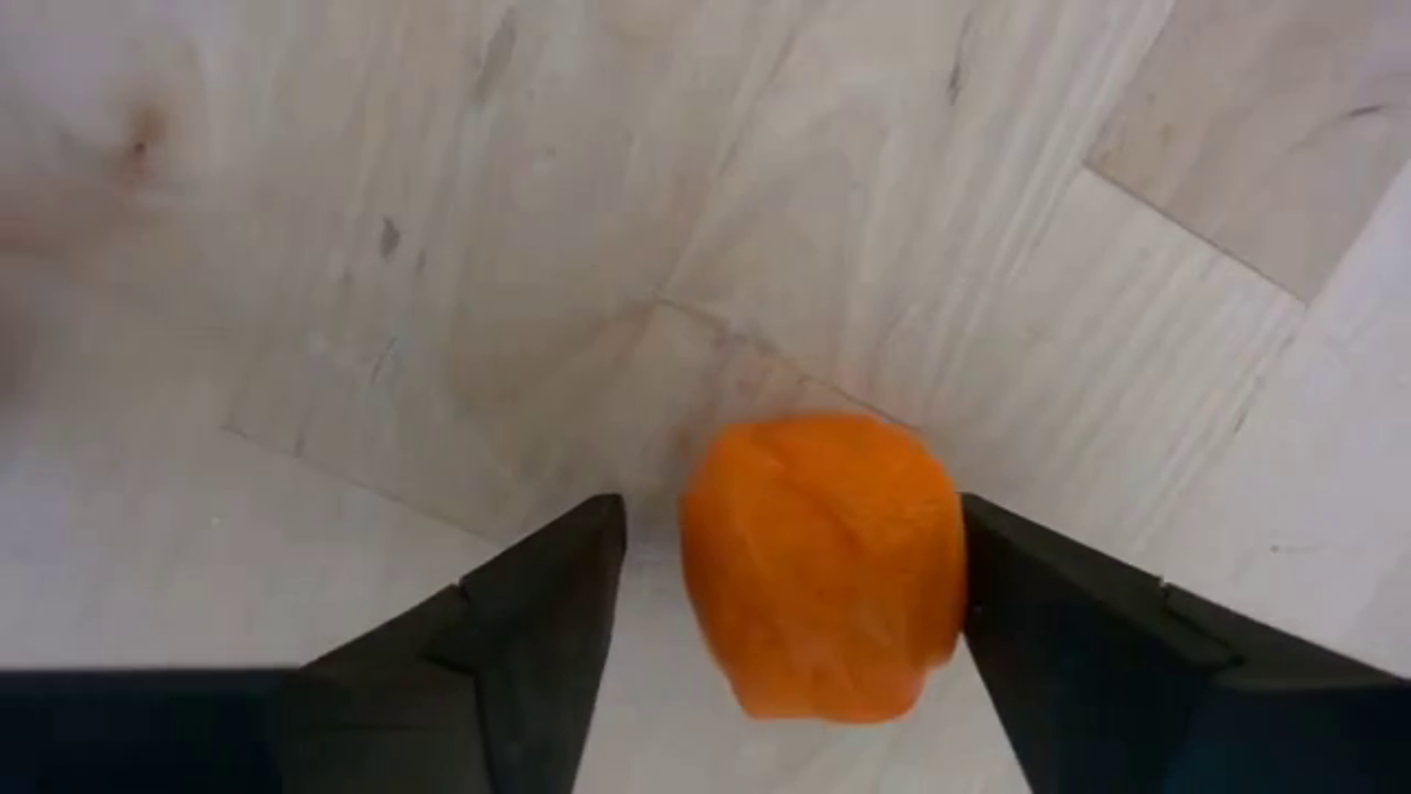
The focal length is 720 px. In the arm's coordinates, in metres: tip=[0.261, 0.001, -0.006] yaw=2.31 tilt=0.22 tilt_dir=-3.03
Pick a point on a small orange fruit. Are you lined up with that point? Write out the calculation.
Small orange fruit: at (821, 561)
Where the gripper would land: (776, 523)
Offset right in the image ≈ 0.000 m
Offset up in the image ≈ 0.003 m
Image right, in the arm's axes = (cos(yaw), sin(yaw)) = (cos(2.31), sin(2.31)) = (-0.674, 0.739)
Image up, in the arm's axes = (-sin(yaw), cos(yaw)) = (-0.739, -0.674)
Move = offset right × image right + offset up × image up = 0.000 × (-0.674, 0.739) + 0.003 × (-0.739, -0.674) = (-0.002, -0.002) m
New position = tip + move = (0.261, 0.001) + (-0.002, -0.002) = (0.259, -0.001) m
Distance to move = √((-0.002)² + (-0.002)²) = 0.003 m
Lined up (within 0.02 m)? 0.003 < 0.02, so yes
